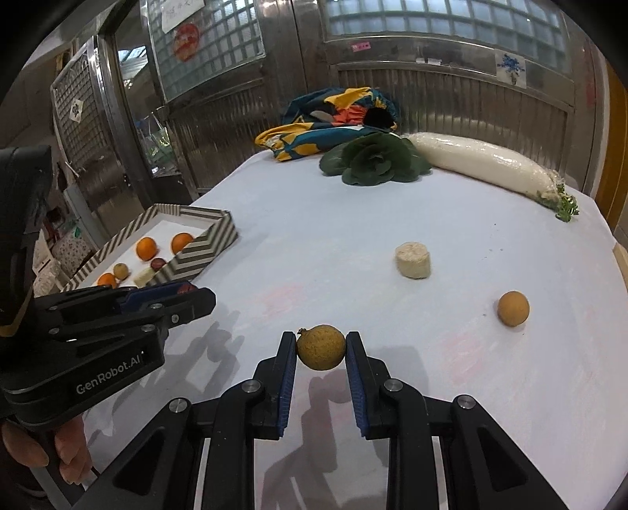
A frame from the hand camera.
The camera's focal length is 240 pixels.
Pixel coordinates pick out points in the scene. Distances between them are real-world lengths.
how far apart the point at (504, 389) and the point at (194, 265)
approx. 298 mm

Is the point at (216, 443) nearer to the point the photo was taken from than the point at (194, 265)? True or false?
true

the point at (441, 426) vs the point at (504, 389), which is further away
the point at (504, 389)

